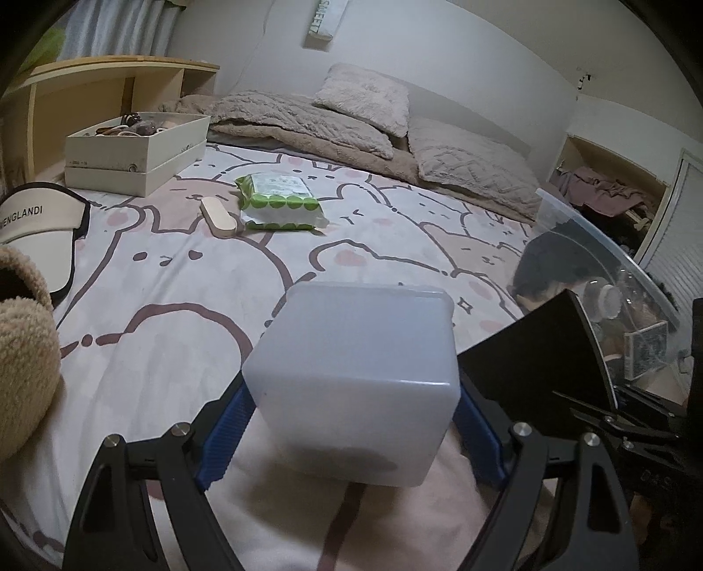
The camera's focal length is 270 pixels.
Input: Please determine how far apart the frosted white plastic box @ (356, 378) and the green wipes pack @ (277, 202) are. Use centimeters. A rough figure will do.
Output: 34 cm.
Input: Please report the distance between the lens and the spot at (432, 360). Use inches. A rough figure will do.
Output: 4 in.
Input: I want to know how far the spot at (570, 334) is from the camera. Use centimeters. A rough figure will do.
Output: 12 cm.
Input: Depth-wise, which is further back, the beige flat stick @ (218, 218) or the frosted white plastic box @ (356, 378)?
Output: The beige flat stick.
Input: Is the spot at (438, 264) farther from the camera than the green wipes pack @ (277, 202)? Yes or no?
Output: Yes.
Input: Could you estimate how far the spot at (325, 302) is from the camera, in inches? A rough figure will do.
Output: 5 in.
